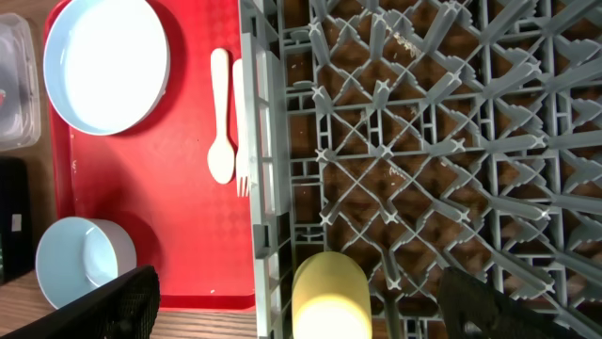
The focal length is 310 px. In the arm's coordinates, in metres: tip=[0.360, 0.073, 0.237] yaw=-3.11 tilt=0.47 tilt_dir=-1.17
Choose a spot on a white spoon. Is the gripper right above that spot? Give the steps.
White spoon: at (220, 155)
Going straight down, the gripper lands at: (339, 204)
Offset right in the image ≈ -0.140 m
Offset up in the image ≈ 0.051 m
Image right, in the arm's axes = (cos(yaw), sin(yaw)) = (cos(-3.11), sin(-3.11)) = (-1.000, -0.032)
Image up, in the arm's axes = (-sin(yaw), cos(yaw)) = (0.032, -1.000)
Move = offset right × image right + offset up × image up = -0.140 × (-1.000, -0.032) + 0.051 × (0.032, -1.000) = (0.142, -0.047) m
New position = tip + move = (0.360, 0.073) + (0.142, -0.047) = (0.502, 0.026) m
Distance to move = √(0.142² + (-0.047)²) = 0.150 m
Lined up (within 0.02 m)? 0.150 ≥ 0.02, so no
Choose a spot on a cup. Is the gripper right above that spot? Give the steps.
Cup: at (87, 250)
Going straight down, the gripper lands at: (339, 204)
Offset right in the image ≈ -0.339 m
Offset up in the image ≈ -0.074 m
Image right, in the arm's axes = (cos(yaw), sin(yaw)) = (cos(-3.11), sin(-3.11)) = (-1.000, -0.032)
Image up, in the arm's axes = (-sin(yaw), cos(yaw)) = (0.032, -1.000)
Move = offset right × image right + offset up × image up = -0.339 × (-1.000, -0.032) + (-0.074) × (0.032, -1.000) = (0.337, 0.085) m
New position = tip + move = (0.360, 0.073) + (0.337, 0.085) = (0.697, 0.158) m
Distance to move = √(0.337² + 0.085²) = 0.348 m
Lined up (within 0.02 m)? 0.348 ≥ 0.02, so no
